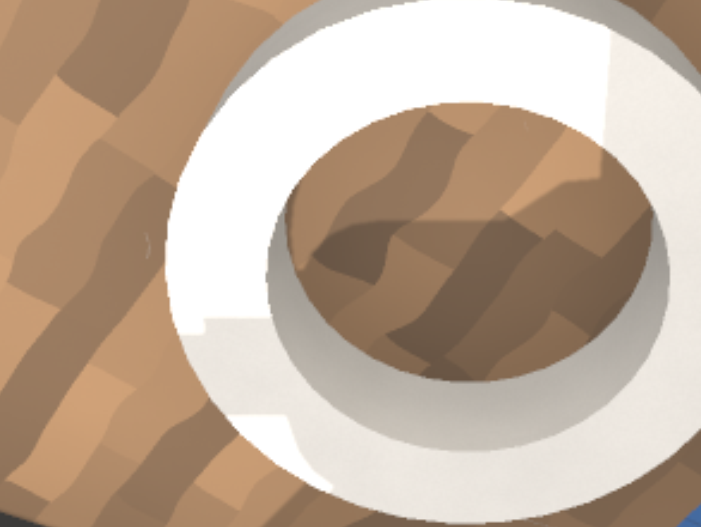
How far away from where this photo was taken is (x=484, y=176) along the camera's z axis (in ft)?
0.767

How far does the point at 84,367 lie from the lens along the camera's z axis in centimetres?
26.6

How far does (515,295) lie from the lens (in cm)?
24.7

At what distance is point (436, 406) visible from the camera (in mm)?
251

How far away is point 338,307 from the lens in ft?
0.828

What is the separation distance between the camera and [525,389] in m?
0.252

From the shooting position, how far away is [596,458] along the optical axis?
236mm
